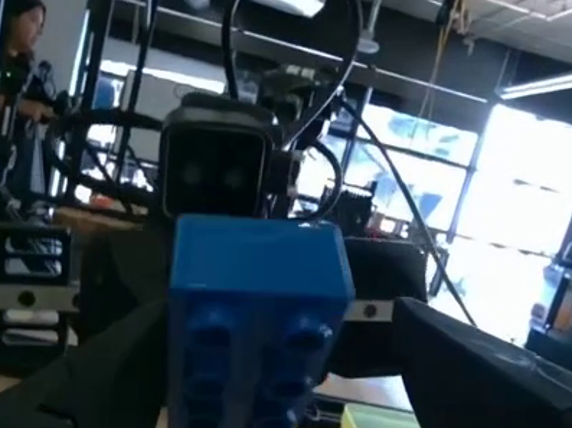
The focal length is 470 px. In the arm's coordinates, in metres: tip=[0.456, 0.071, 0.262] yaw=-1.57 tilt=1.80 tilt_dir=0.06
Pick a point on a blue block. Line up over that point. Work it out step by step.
Blue block: pixel (260, 283)
Spot straight below the gripper: (267, 427)
Gap right in the image ≈ -0.012 m
Gap up in the image ≈ -0.021 m, after correcting for the viewing angle (in raw pixels, the point is above the landing spot)
Image right, in the arm's axes = (cos(yaw), sin(yaw)) = (cos(-1.57), sin(-1.57)) = (0.001, -1.000)
Image up, in the arm's axes = (-sin(yaw), cos(yaw)) = (1.000, 0.001)
Move = gap right * image right + gap up * image up = -0.012 * (0.001, -1.000) + (-0.021) * (1.000, 0.001) = (-0.021, 0.012) m
New position = tip + move = (0.456, 0.071) + (-0.021, 0.012) = (0.435, 0.083) m
Length of the move = sqrt((-0.021)^2 + 0.012^2) = 0.024 m
Lined up before the move (within 0.02 m)? 0.024 >= 0.02, so no
